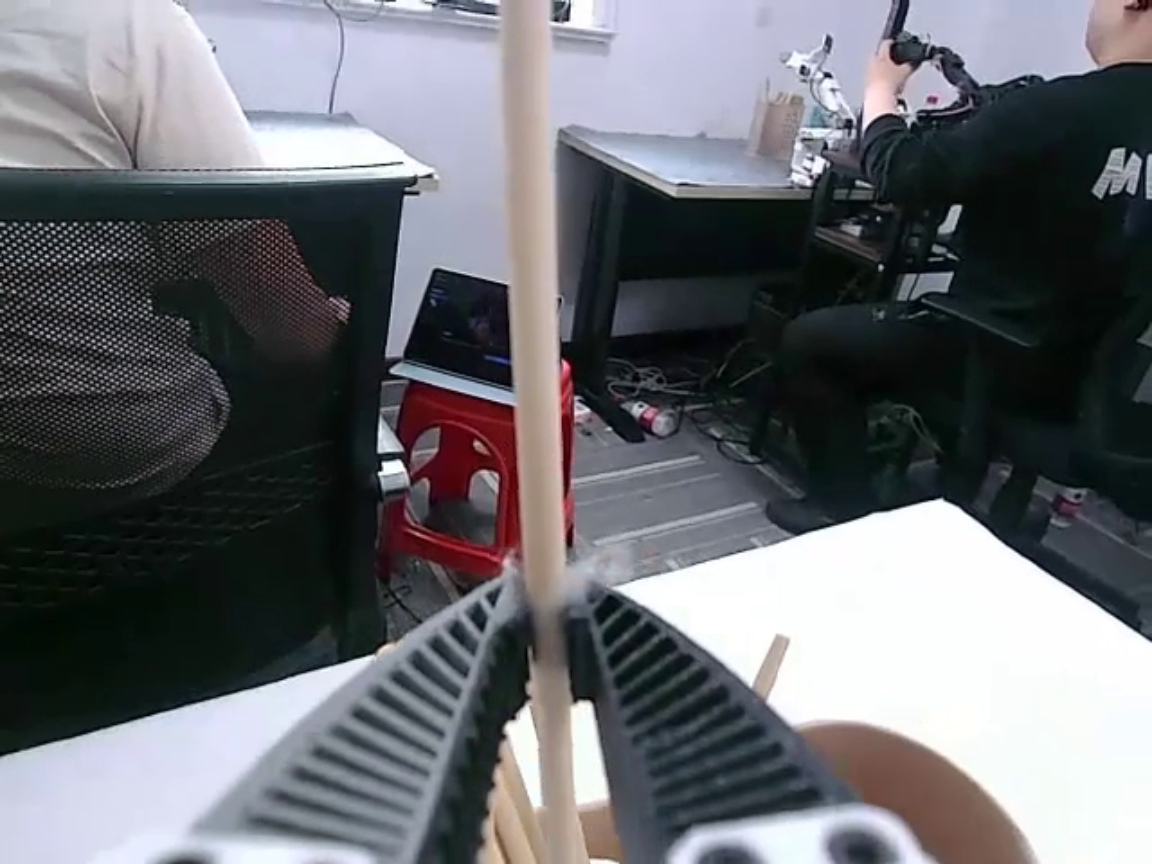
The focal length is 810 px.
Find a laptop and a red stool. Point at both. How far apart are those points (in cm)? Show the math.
Laptop: at (458, 351), depth ≈ 141.3 cm
Red stool: at (477, 431), depth ≈ 140.7 cm
Offset in the image plane ≈ 14.2 cm
Depth offset = 141.3 - 140.7 = 0.6 cm
Distance = √(offset in the image plane² + depth offset²) = √(14.2² + 0.6²) = 14.2 cm
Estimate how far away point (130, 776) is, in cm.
38.3
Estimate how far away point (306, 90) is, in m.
1.75
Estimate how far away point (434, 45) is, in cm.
182.8
